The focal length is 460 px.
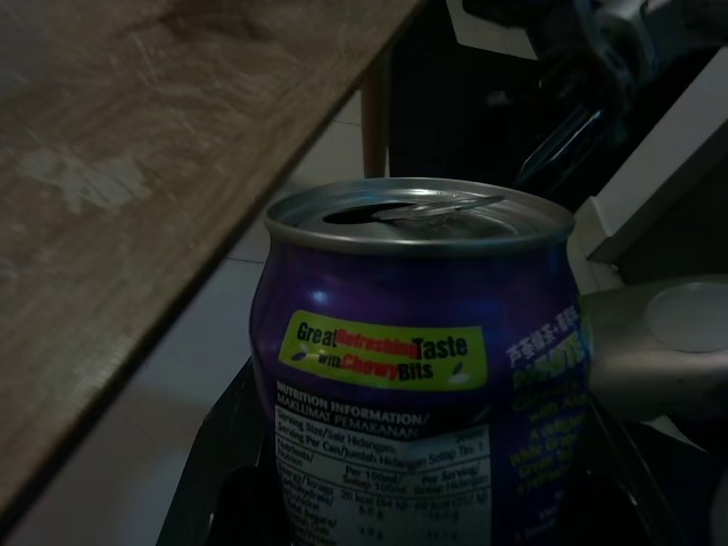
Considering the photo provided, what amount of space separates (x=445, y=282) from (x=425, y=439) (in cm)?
1.9

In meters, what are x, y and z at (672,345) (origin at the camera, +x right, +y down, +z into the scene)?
(0.171, 0.039, 0.253)

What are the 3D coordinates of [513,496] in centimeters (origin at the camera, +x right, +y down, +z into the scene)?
(1.9, 2.9, 5.9)

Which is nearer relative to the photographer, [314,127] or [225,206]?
[225,206]

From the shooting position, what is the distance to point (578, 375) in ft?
0.20

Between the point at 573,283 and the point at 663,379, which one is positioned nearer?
the point at 573,283

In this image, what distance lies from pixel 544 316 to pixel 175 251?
102 millimetres

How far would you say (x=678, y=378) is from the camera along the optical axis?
0.25m

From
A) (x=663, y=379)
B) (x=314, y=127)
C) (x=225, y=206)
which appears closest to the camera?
(x=225, y=206)

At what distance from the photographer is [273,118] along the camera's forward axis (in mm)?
166

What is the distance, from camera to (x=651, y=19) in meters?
0.24

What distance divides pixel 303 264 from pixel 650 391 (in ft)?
0.89

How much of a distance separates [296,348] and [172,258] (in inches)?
3.15

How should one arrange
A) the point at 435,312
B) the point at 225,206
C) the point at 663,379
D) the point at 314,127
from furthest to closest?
1. the point at 663,379
2. the point at 314,127
3. the point at 225,206
4. the point at 435,312

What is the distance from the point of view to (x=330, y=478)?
58mm

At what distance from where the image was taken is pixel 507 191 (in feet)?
0.28

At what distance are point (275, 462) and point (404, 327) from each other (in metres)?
0.03

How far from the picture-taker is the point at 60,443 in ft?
0.29

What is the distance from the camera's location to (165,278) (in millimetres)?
120

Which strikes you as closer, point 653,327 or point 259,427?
point 259,427

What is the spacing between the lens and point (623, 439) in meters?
0.07

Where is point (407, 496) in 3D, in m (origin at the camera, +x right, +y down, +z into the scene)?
(0.005, 0.028, 0.057)
